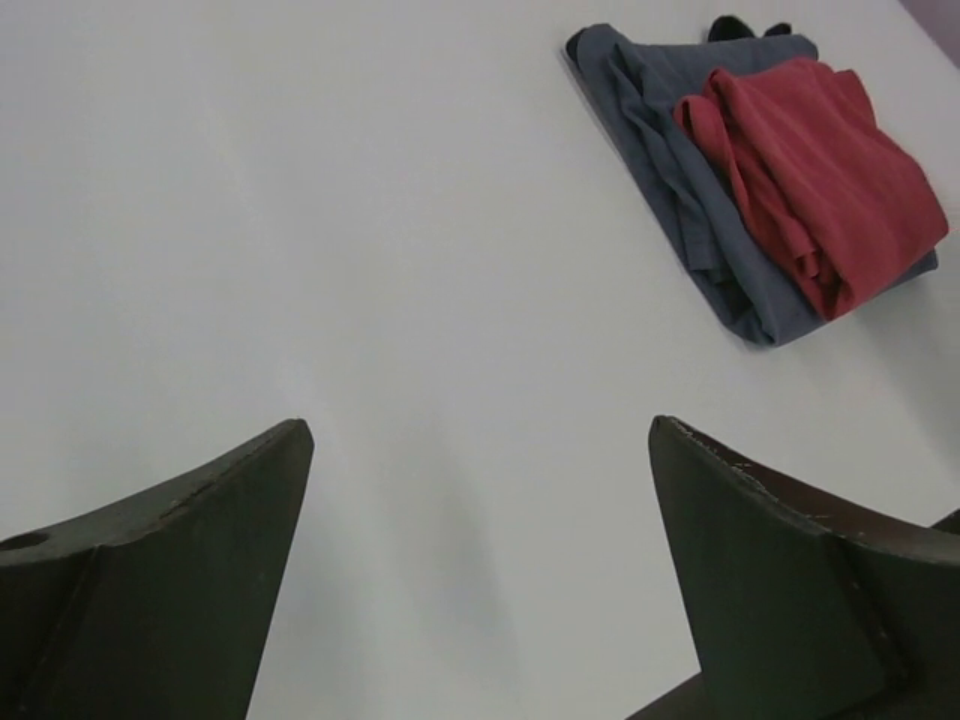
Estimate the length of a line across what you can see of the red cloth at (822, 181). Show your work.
Physical span: about 16.8 cm
Edge pixels: (749, 76), (892, 282)
Span in pixels = sqrt((892 - 749)^2 + (282 - 76)^2) = 251 px
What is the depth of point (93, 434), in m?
0.248
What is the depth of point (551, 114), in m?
0.408
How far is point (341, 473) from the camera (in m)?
0.268
